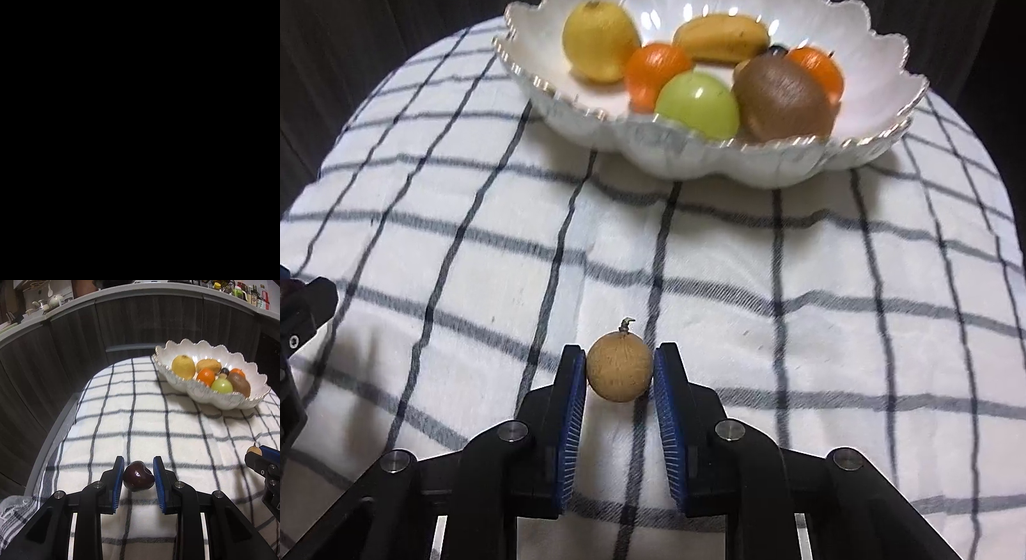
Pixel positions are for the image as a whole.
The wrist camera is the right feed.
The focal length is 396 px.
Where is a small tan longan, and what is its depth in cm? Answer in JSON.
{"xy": [619, 365], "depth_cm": 11.2}
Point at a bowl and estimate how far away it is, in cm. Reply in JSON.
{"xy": [740, 164], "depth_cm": 16.2}
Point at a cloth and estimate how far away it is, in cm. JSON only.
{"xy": [804, 272], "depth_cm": 18.4}
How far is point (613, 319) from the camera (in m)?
0.177
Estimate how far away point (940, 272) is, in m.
0.176
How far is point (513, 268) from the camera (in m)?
0.195
